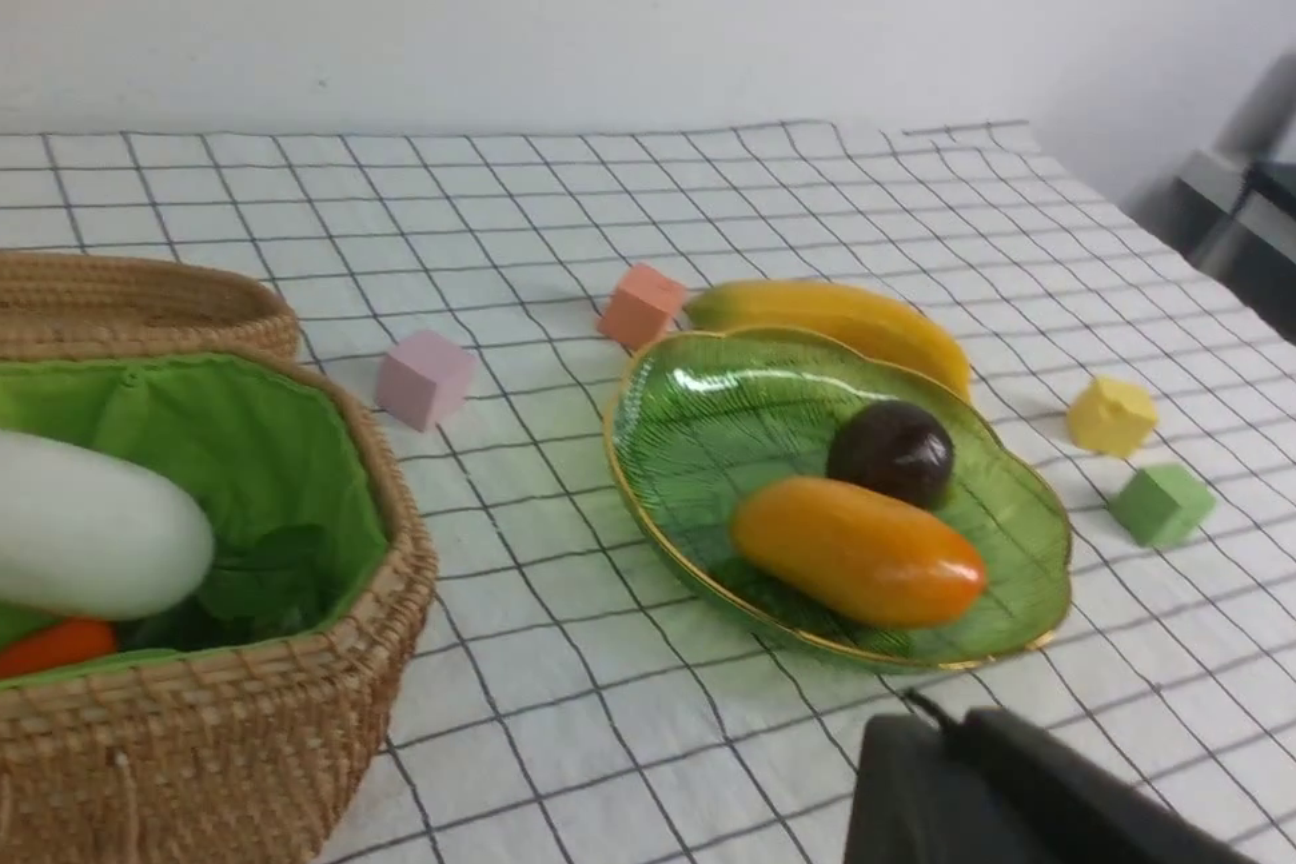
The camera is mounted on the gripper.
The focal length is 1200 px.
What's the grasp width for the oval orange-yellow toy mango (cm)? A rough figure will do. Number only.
6
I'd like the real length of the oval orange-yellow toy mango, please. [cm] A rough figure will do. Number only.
11
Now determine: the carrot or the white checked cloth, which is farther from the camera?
white checked cloth
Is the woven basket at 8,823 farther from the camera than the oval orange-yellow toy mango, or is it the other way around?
oval orange-yellow toy mango
